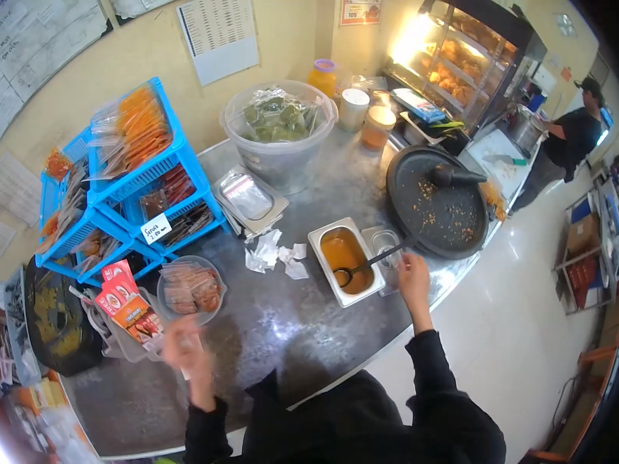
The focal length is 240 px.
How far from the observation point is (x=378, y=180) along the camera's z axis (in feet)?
2.338

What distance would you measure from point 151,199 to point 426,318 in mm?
641

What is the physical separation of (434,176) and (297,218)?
18.09 inches

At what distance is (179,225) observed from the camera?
51.5cm

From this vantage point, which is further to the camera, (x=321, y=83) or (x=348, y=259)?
(x=321, y=83)

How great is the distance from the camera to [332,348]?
52.7 cm

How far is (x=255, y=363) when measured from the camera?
0.496 meters

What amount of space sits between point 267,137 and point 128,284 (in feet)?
1.515

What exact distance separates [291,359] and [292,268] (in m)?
0.222

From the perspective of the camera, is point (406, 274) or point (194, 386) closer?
point (194, 386)

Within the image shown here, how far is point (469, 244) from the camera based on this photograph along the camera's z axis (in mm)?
590

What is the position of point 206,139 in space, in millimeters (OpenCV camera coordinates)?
(-382, -354, 795)

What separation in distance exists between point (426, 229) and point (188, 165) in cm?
58.6

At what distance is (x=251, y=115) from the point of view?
51.6 centimetres

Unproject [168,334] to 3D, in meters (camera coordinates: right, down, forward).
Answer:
(-0.198, 0.149, 0.277)

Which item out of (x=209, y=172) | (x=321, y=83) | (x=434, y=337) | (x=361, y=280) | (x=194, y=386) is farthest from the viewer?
(x=209, y=172)

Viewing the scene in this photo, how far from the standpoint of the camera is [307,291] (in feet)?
1.870

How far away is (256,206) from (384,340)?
458 mm

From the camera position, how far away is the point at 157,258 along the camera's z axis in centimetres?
50.1

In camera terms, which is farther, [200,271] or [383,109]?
[383,109]

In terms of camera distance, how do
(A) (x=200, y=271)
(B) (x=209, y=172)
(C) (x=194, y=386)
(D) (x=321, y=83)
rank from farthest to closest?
(B) (x=209, y=172), (D) (x=321, y=83), (A) (x=200, y=271), (C) (x=194, y=386)

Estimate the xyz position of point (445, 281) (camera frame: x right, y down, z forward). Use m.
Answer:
(0.398, 0.141, 0.600)

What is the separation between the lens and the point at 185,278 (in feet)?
1.597
